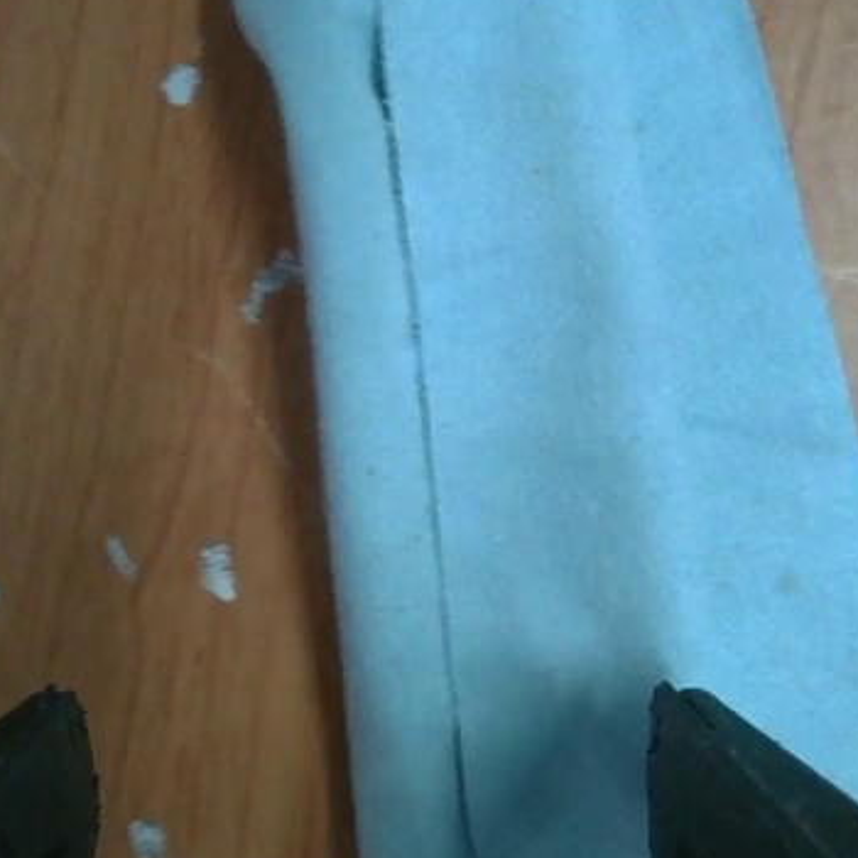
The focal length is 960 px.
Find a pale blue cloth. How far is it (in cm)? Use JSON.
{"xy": [599, 469], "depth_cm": 10.3}
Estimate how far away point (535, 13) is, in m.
0.108
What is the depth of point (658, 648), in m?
0.101
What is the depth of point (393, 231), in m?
0.106
